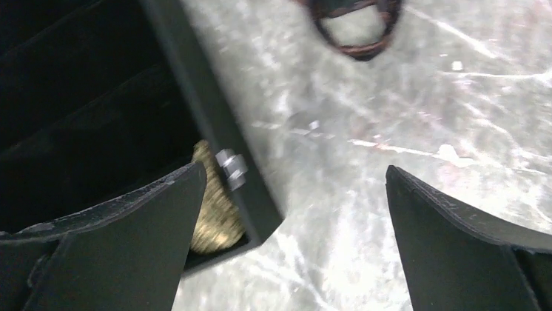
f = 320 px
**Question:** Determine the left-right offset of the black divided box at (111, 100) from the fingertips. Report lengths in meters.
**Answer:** Left 0.174 meters.

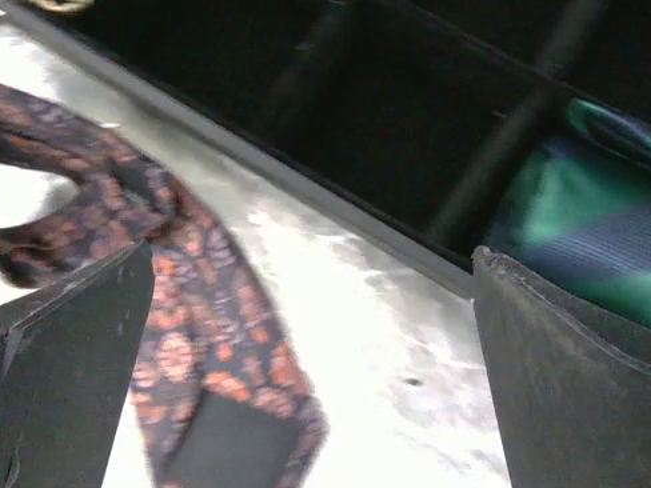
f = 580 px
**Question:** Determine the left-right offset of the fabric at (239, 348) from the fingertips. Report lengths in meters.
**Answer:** Left 0.035 meters.

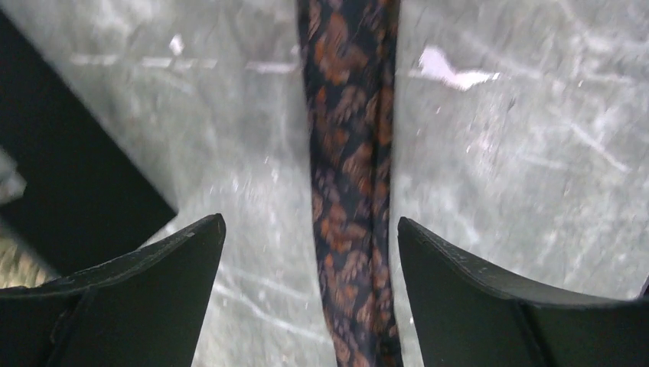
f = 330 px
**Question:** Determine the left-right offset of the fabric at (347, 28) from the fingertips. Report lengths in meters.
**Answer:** Right 0.016 meters.

